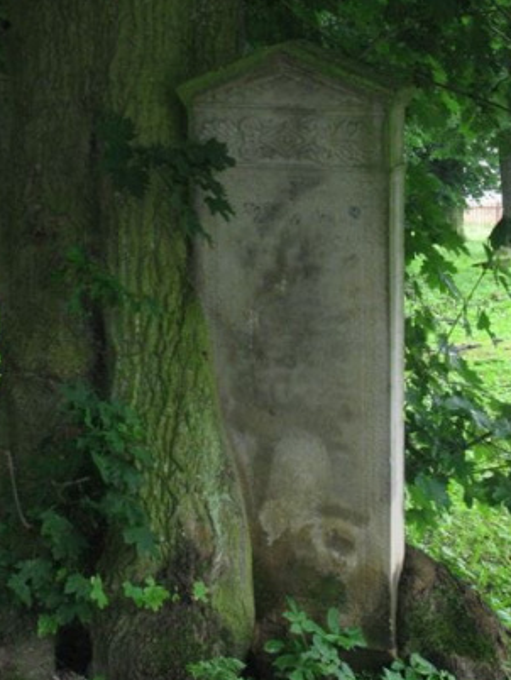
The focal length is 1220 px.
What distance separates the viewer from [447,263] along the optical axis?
5.15 meters

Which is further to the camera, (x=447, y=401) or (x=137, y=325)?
(x=447, y=401)

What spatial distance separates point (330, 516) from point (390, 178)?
3.92ft

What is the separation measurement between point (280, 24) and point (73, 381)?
6.55ft

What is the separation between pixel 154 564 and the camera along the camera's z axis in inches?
163

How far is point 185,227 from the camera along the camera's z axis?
402 centimetres

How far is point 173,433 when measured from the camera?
4.16 metres

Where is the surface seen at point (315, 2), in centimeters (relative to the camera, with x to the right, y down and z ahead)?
(26, -148, 532)

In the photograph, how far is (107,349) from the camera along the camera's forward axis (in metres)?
4.13

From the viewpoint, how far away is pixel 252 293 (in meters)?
4.25

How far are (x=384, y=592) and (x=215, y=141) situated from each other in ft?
5.49

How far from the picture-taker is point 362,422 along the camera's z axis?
4.27 metres

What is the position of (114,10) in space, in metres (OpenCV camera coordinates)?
(-0.48, -1.11, 4.07)

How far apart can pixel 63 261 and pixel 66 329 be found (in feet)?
0.76

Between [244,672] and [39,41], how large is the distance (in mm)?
2276

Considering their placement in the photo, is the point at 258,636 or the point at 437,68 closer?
the point at 258,636

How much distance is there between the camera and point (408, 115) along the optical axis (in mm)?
5523

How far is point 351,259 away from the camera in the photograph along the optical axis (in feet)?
13.8

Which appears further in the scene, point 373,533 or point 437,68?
point 437,68

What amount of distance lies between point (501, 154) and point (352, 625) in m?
2.04

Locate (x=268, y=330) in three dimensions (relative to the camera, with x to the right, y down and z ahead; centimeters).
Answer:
(4, -3, 427)
